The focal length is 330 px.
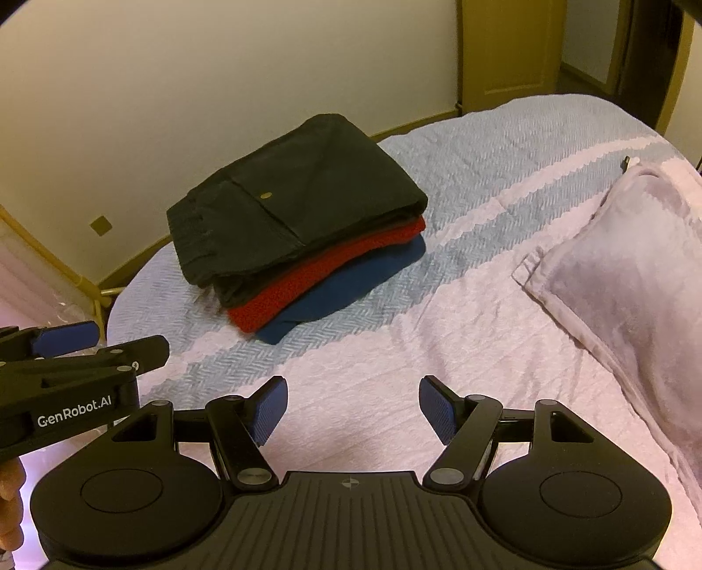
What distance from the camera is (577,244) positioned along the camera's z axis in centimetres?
36.9

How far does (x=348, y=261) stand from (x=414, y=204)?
116 mm

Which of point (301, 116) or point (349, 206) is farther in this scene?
point (301, 116)

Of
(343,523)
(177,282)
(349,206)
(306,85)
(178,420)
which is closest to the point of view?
(343,523)

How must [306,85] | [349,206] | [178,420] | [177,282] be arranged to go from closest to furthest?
[178,420]
[349,206]
[177,282]
[306,85]

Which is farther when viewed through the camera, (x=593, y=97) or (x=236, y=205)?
(x=593, y=97)

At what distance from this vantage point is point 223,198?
0.351m

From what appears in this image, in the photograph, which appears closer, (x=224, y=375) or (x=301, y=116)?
(x=224, y=375)

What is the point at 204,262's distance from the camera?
0.313 metres

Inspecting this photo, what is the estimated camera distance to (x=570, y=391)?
333mm

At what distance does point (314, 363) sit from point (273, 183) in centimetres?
22.2

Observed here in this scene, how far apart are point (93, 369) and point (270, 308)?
0.933 ft

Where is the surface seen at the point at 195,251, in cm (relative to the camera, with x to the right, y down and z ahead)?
(-16.7, -5.9, 32.0)

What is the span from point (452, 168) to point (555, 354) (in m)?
0.349

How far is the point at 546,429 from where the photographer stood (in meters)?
0.069

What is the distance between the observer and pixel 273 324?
1.349ft

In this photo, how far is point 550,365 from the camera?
0.353 meters

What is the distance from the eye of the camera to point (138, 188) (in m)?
1.023

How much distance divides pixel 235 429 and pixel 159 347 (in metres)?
0.112

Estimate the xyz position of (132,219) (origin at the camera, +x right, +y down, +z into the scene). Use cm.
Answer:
(-91.7, -36.4, 111.5)

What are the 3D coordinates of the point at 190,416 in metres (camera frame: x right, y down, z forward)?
(-0.048, 0.033, 0.085)

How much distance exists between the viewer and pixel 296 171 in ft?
1.179

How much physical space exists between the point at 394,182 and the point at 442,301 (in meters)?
0.169
